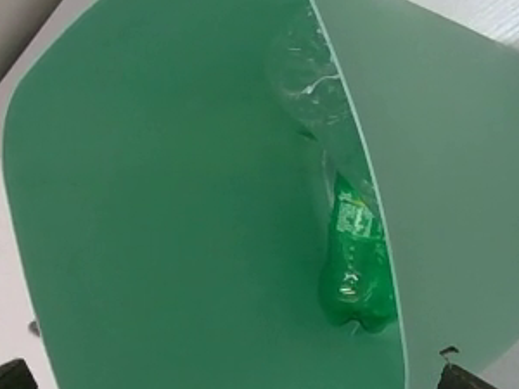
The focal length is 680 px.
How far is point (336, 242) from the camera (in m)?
0.473
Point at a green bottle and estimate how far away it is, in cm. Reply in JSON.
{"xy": [352, 261], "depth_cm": 46.3}
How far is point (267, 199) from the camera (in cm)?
46.5
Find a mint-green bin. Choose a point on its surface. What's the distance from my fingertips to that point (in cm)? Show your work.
Where the fingertips would meet: pixel (232, 373), depth ≈ 14.9 cm
Mint-green bin: pixel (488, 184), depth ≈ 28.3 cm
Forward = object depth − fingertip depth = 28.3 − 14.9 = 13.4 cm
Right of the fingertips ≈ 10.1 cm
Down from the fingertips ≈ -6.4 cm
Straight-line distance = √(forward² + right² + down²) = √(13.4² + 10.1² + (-6.4)²) = 18.0 cm
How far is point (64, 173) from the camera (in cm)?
35.0
